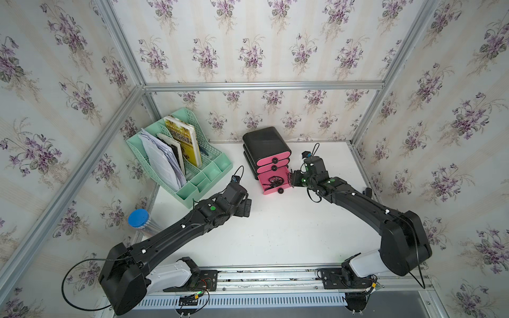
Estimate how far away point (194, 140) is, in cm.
95.4
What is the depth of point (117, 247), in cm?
42.3
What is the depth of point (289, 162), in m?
1.03
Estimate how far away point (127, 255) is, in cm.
42.0
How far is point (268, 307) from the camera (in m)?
0.71
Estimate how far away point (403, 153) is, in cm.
88.7
